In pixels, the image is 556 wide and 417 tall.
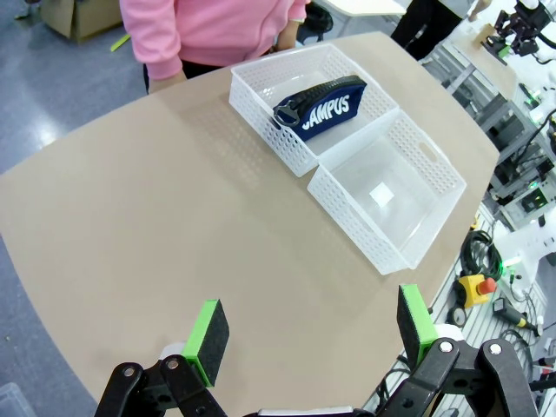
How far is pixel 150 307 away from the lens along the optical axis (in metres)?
0.36

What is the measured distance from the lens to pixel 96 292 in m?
0.34

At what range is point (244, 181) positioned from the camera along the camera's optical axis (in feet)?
1.59

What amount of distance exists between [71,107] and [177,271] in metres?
1.60

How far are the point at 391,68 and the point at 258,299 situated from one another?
78.1cm

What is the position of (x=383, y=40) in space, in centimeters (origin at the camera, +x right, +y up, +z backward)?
(35.5, 58.7, -91.8)

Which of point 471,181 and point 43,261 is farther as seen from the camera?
point 471,181

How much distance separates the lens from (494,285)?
0.64 m

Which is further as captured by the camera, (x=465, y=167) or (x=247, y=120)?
(x=465, y=167)

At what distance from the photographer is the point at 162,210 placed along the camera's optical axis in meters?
0.42

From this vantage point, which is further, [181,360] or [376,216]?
[376,216]

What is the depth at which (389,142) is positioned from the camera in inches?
25.56

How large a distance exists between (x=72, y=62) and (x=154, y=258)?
1939 millimetres

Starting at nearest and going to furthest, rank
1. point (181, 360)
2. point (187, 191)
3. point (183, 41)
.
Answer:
1. point (181, 360)
2. point (187, 191)
3. point (183, 41)

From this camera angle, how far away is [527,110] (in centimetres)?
181.6

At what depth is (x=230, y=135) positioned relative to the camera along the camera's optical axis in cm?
51.5

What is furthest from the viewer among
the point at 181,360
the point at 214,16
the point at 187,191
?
the point at 214,16

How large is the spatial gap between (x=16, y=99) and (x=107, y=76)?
606 mm

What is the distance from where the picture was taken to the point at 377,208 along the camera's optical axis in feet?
1.81

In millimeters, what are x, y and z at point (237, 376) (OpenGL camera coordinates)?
(-51, -203, -355)

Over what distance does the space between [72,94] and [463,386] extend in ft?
6.60

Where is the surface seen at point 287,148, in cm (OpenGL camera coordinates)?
(1.3, 10.4, -49.4)

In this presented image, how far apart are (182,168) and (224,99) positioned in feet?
0.56
